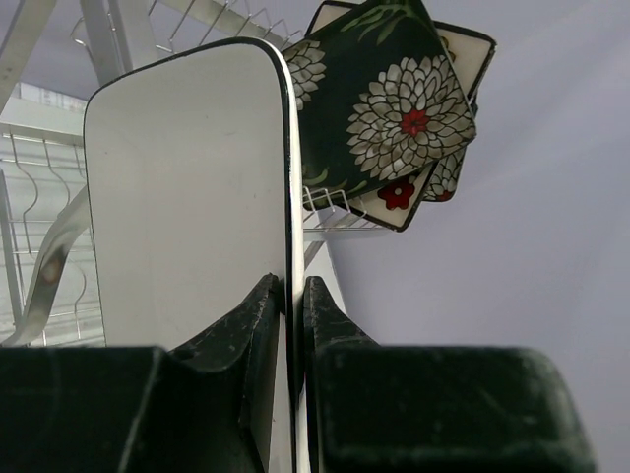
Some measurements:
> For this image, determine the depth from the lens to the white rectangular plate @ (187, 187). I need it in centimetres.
18.2 centimetres
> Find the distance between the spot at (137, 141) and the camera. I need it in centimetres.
19.8 centimetres
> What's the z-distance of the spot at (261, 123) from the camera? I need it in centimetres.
15.1 centimetres
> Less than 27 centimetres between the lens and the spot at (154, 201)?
Yes
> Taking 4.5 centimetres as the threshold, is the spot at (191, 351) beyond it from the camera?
Yes
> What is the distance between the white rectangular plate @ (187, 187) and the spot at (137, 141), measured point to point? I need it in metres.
0.044 metres
